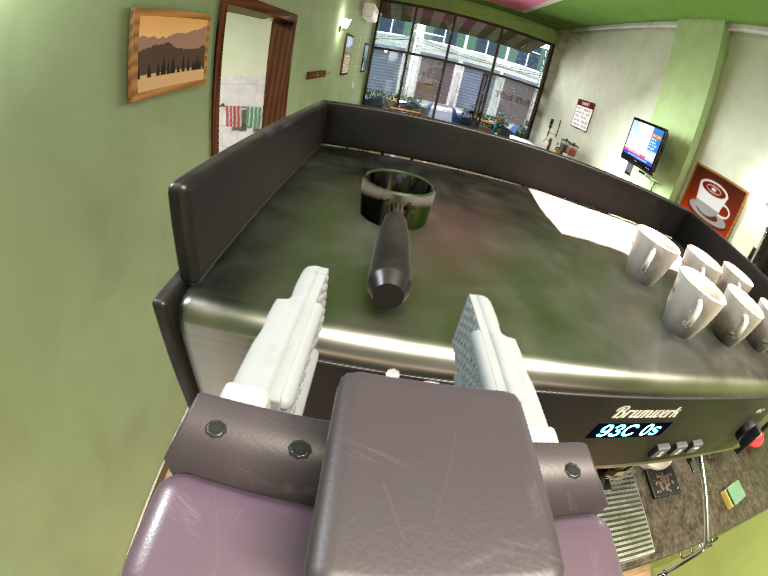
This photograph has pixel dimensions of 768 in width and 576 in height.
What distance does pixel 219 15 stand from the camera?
117.9 cm

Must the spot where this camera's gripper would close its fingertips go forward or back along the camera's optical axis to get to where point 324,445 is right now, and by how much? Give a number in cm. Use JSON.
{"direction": "back", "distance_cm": 9.3}

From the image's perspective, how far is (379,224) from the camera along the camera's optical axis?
314mm

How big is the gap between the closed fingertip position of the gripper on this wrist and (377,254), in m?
0.07

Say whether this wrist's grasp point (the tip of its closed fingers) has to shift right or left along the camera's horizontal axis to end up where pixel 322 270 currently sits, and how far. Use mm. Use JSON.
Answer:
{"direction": "left", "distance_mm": 30}

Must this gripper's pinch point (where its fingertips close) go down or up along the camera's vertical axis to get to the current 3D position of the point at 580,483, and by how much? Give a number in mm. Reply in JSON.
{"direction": "down", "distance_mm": 36}

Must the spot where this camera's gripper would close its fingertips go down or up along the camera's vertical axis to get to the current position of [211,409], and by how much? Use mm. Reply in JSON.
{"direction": "down", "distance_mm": 17}

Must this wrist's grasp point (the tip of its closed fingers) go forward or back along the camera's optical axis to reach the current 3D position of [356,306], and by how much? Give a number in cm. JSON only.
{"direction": "forward", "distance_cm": 6.1}

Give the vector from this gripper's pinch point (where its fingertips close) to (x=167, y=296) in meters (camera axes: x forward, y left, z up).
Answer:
(0.029, 0.135, 0.003)

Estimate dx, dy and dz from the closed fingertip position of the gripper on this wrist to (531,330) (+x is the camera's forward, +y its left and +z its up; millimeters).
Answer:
(72, -98, -21)

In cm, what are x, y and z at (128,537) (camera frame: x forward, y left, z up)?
(106.1, 120.2, -117.3)

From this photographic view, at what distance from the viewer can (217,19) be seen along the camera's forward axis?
3.906 feet

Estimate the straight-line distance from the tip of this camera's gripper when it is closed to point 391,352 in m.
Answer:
0.05

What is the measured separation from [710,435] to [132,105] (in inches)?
63.52

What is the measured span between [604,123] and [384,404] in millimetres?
6602

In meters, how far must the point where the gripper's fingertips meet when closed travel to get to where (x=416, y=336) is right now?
0.06

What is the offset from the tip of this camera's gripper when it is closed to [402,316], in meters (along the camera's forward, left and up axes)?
(0.061, -0.007, -0.009)

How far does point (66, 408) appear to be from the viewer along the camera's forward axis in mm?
789

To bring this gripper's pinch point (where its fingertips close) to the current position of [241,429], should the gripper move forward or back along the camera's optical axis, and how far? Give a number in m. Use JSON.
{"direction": "back", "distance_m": 0.094}

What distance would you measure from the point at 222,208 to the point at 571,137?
7.42m
